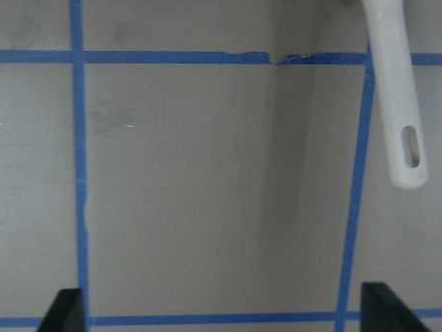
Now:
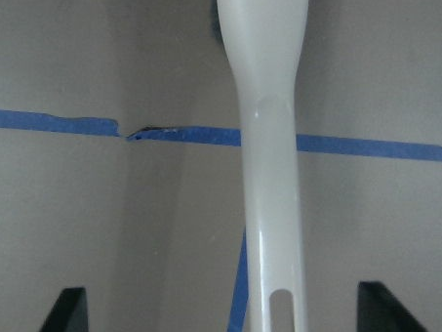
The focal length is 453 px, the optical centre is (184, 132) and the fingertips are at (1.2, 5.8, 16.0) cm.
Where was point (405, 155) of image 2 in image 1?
out of view
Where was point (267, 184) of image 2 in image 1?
[391, 64]
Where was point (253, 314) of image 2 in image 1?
[387, 147]
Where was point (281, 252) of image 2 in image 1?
[405, 104]
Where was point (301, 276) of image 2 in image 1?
[419, 120]
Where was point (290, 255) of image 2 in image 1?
[410, 106]
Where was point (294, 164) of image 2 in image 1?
[407, 50]
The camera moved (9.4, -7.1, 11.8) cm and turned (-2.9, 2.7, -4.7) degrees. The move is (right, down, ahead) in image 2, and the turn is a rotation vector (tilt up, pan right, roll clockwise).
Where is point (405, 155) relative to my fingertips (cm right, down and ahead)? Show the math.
Same point in image 1: out of view, so can't triangulate
Estimated depth ≈ 26.3 cm
Right of the camera = (x − centre x) × depth / focal length = (405 − 184) × 26.3 / 453 = 12.8 cm
Down from the camera = (y − centre y) × depth / focal length = (155 − 132) × 26.3 / 453 = 1.3 cm
Offset = (right, down, depth) − fingertips = (12.8, 1.3, 26.3) − (1.2, 5.8, 16.0) = (11.6, -4.5, 10.3) cm
Would the fingertips close on that exact spot? no
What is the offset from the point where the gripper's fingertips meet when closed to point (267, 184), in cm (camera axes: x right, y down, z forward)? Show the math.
Same point in image 1: (391, 64)
Lens distortion: small
Corrected for the turn = (391, 64) rotated by (2.9, -2.7, 4.7) degrees = (373, 58)
Parallax in y = 58 − 184 = -126 px
Pixels from centre = 58 − 132 = -74 px
Depth = (focal length × move down − pixels from centre × move ahead) / parallax = (453 × (-7.1) − (-74) × 11.8) / (-126) = (-3216.3 − (-873.2)) / (-126) = -2343.1 / (-126) = 18.6 cm
Right of the camera = (x − centre x) × depth / focal length = (267 − 184) × 18.6 / 453 = 3.4 cm
Down from the camera = (y − centre y) × depth / focal length = (184 − 132) × 18.6 / 453 = 2.1 cm
Offset = (right, down, depth) − fingertips = (3.4, 2.1, 18.6) − (1.2, 5.8, 16.0) = (2.2, -3.7, 2.6) cm
Would the fingertips close on that exact spot? no
